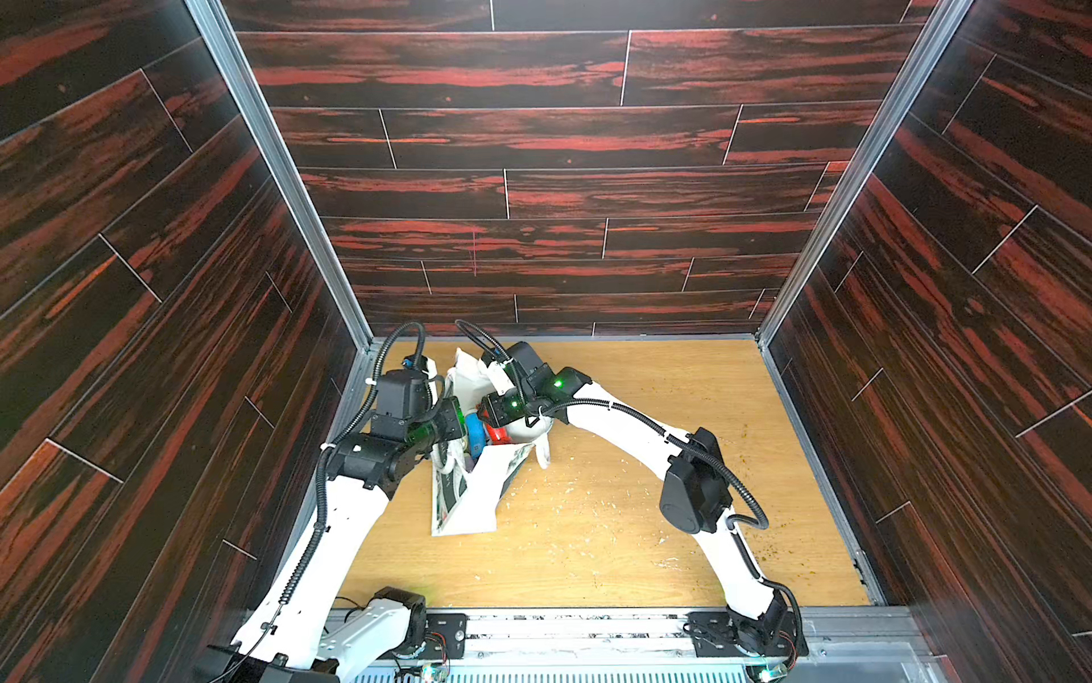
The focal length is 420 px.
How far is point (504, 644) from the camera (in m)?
0.751
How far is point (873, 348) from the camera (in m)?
0.840
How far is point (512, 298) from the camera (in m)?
1.128
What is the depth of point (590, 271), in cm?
104.1
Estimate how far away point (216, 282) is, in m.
0.704
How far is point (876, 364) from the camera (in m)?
0.829
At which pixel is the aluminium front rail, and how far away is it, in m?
(527, 643), 0.753 m
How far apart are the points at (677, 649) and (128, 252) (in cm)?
103.3
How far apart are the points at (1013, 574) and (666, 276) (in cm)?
80.1
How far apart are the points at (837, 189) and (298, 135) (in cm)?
112.4
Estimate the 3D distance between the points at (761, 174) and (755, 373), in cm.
51.7
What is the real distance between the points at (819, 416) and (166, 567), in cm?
129.4
